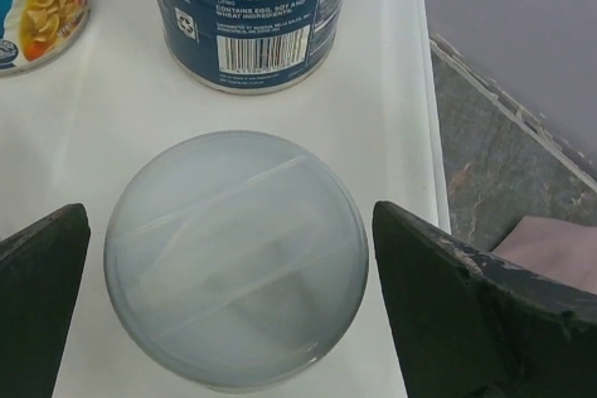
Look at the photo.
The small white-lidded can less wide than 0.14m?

yes

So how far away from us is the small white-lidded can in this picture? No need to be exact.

About 0.12m.

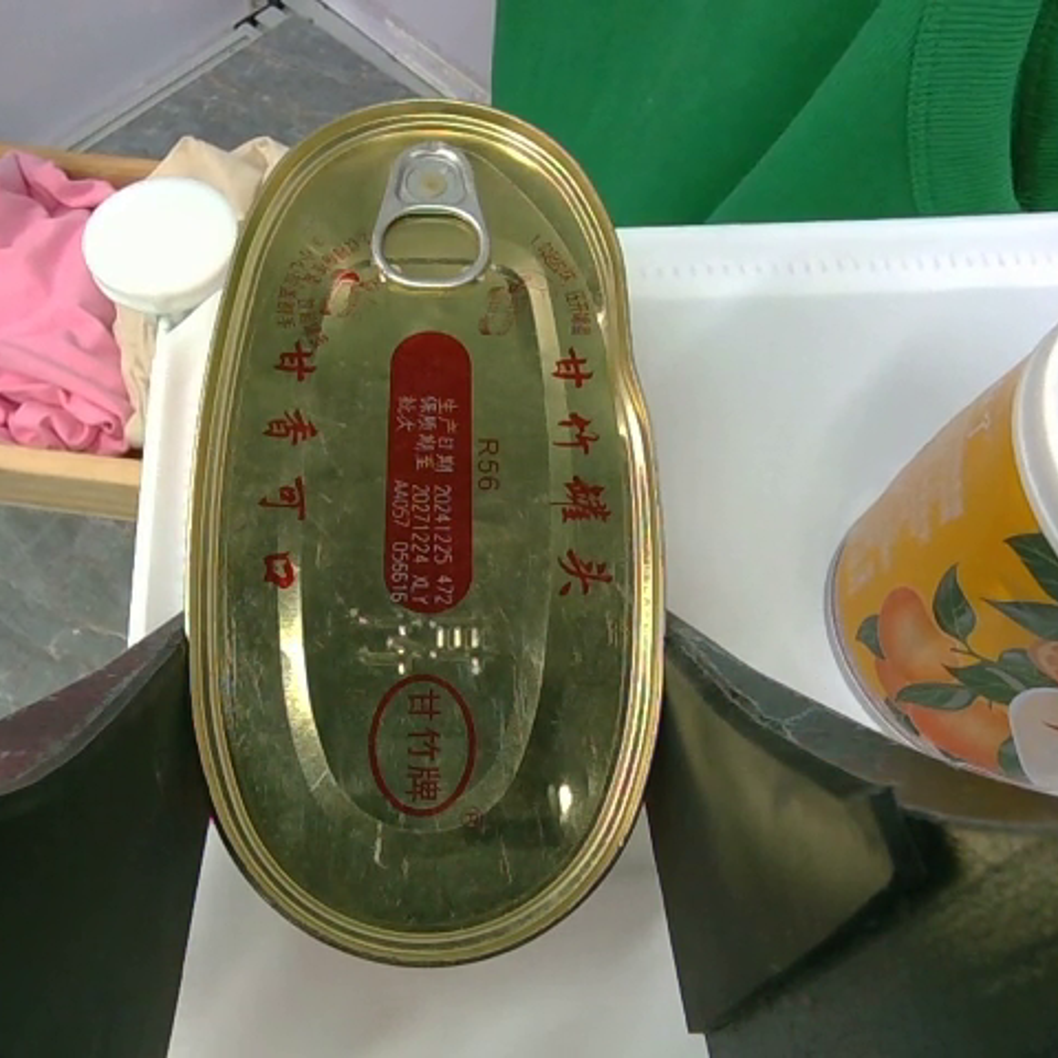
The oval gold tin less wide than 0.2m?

yes

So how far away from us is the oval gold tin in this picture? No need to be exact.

About 0.13m.

